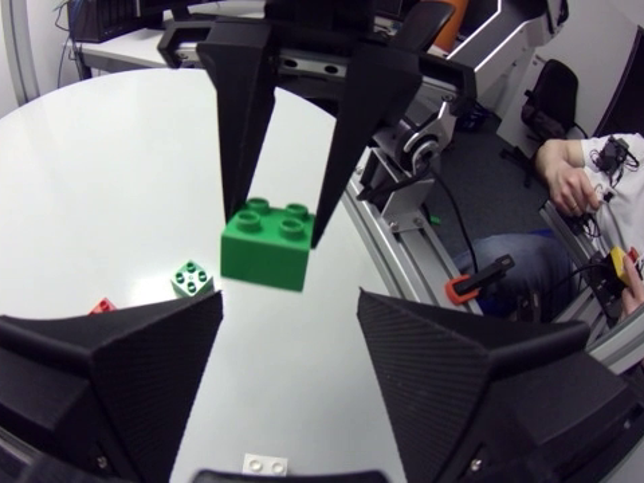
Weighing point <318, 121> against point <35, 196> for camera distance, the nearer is point <35, 196>.
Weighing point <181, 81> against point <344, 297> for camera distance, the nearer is point <344, 297>.
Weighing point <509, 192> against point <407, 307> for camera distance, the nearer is point <407, 307>.
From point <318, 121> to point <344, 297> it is 370 mm.
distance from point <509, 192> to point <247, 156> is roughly 2355 mm
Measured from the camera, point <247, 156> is 120 mm away.
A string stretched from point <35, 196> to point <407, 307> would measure 489 mm.
